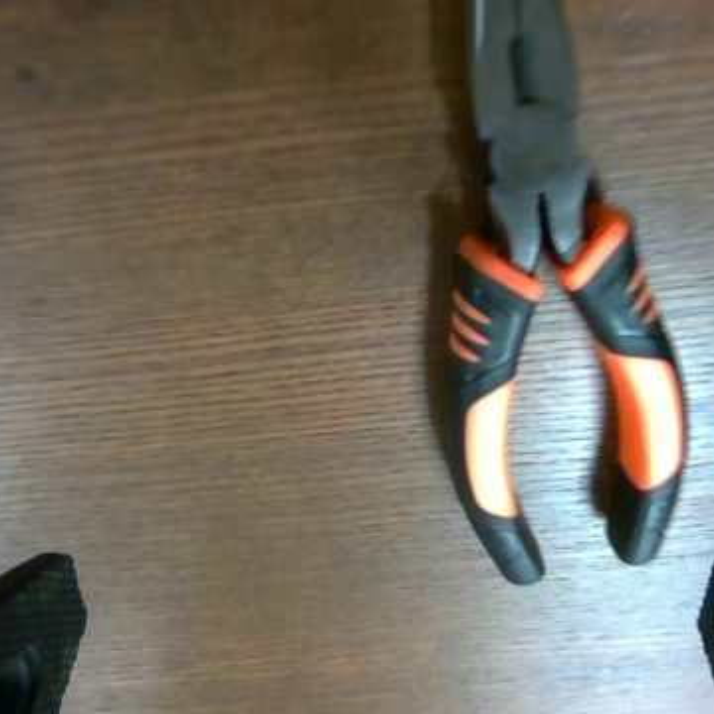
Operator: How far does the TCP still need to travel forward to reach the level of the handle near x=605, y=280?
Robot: about 1.9 in
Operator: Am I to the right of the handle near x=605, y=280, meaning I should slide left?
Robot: nope
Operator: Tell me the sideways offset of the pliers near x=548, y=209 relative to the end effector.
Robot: right 1.2 in
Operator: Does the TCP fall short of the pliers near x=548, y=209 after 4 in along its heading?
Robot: nope
